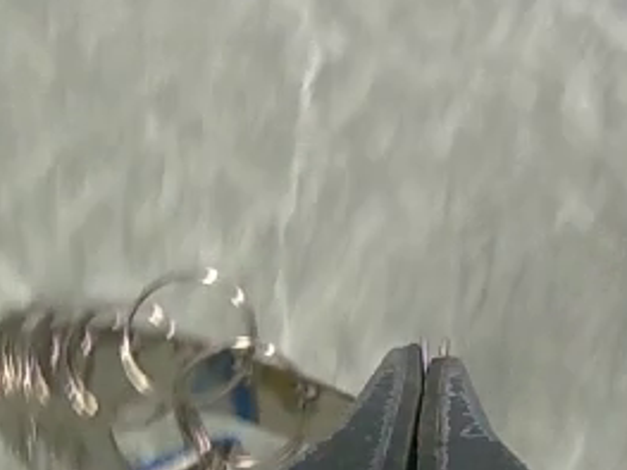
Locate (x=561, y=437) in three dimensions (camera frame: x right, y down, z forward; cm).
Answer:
(9.4, 7.7, 34.5)

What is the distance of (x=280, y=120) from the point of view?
45.1 centimetres

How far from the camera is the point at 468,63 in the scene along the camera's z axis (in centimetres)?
50.9

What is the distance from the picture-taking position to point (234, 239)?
394 millimetres

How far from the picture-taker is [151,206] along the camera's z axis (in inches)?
15.76

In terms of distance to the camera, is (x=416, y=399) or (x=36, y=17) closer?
(x=416, y=399)

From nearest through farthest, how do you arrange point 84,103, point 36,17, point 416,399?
1. point 416,399
2. point 84,103
3. point 36,17

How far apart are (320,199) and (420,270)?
5.7 cm

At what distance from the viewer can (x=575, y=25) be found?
21.92 inches

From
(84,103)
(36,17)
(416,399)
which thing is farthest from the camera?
(36,17)

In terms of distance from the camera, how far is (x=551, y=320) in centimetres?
38.5

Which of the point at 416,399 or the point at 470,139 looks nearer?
the point at 416,399

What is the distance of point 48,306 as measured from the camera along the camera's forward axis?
13.89 inches

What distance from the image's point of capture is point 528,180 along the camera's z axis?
0.447 meters

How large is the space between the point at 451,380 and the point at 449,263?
0.276 m

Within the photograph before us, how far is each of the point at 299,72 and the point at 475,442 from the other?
391 mm

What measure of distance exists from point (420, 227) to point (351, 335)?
2.78 inches

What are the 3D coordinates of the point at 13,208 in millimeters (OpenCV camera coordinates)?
(-116, -10, 389)

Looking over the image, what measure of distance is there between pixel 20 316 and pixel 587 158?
27.9 centimetres

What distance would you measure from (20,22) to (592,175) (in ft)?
0.938

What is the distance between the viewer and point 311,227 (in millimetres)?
404

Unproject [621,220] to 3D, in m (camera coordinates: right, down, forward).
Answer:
(0.149, -0.007, 0.436)

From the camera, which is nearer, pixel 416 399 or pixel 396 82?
pixel 416 399
